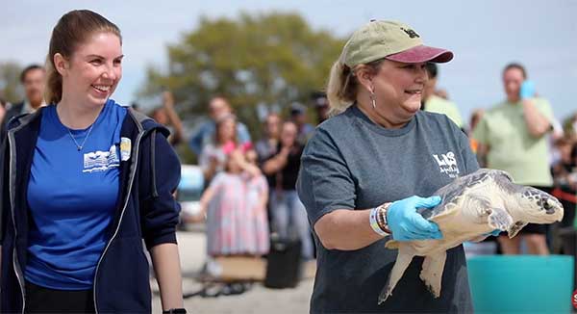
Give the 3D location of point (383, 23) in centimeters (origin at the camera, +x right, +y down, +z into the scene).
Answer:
(33, -46, 550)

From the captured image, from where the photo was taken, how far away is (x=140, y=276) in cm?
528

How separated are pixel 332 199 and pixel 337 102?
798 mm

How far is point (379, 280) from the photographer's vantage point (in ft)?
17.2

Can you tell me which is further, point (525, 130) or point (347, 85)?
point (525, 130)

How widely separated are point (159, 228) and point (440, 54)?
113 centimetres

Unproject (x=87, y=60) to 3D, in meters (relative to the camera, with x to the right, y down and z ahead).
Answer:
(-0.66, -0.32, 5.27)

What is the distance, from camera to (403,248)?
501 centimetres

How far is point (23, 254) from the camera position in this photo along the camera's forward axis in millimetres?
5196

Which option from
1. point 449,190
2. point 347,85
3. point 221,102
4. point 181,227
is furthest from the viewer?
point 181,227

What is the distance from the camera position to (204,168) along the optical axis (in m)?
18.1

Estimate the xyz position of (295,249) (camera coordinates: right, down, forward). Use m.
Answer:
(0.08, 0.99, 17.00)

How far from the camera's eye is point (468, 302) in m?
5.47

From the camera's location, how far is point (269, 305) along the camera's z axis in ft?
46.7

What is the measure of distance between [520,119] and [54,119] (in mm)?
9261

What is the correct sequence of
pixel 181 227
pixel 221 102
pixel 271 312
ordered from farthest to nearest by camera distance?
1. pixel 181 227
2. pixel 221 102
3. pixel 271 312

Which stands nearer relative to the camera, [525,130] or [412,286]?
[412,286]

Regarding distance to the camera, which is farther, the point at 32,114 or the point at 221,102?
the point at 221,102

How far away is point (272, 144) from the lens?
65.6 ft

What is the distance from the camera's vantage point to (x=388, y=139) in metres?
5.38

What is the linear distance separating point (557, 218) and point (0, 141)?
7236 millimetres

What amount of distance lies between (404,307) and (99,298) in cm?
100

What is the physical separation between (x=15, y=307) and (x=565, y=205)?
1345cm
